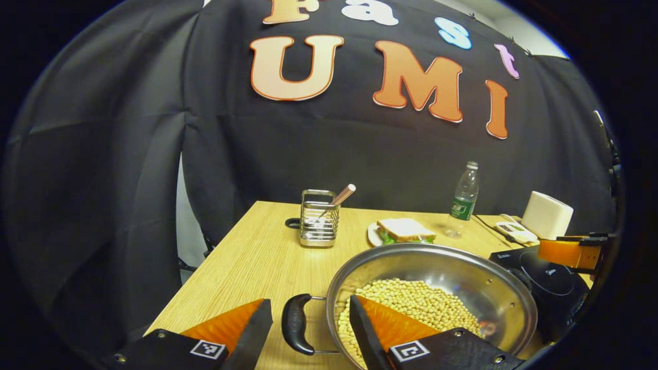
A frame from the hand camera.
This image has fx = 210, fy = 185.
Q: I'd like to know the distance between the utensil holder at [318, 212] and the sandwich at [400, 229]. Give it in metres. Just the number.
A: 0.183
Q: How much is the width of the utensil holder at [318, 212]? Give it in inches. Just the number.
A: 2.8
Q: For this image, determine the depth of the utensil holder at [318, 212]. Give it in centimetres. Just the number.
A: 38.4
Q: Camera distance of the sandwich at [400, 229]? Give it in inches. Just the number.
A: 16.1
